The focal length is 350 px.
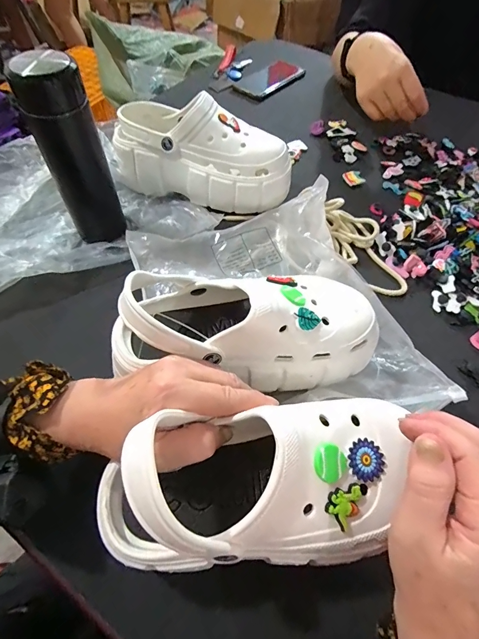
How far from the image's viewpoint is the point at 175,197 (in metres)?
0.512

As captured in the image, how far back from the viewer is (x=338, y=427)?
0.242 metres

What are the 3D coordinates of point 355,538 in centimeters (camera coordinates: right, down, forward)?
(7.5, 14.1, 22.7)

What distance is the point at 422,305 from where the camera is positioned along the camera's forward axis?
0.423 m

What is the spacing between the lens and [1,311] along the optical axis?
0.413 metres

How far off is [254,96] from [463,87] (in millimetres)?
514

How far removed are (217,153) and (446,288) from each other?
0.331 m

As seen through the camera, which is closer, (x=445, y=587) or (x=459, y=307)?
(x=445, y=587)

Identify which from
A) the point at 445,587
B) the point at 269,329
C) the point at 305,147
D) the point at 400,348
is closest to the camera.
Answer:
the point at 445,587

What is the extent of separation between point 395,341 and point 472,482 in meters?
0.202

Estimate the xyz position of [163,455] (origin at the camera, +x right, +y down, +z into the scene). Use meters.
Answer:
(-0.048, 0.086, 0.221)

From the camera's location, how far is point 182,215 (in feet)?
1.608

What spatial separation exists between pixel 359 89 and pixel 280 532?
0.581 meters

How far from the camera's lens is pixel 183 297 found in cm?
33.3

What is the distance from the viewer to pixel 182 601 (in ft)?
0.895

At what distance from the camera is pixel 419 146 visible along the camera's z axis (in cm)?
59.6

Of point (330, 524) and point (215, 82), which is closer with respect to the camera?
point (330, 524)

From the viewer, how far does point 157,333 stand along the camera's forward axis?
0.831ft

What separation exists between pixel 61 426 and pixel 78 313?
233mm

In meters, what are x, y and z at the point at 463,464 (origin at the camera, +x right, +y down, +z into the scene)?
(0.123, 0.080, 0.194)

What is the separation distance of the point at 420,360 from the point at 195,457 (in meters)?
0.251

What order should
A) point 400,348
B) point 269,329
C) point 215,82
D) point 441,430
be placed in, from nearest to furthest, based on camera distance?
point 441,430
point 269,329
point 400,348
point 215,82
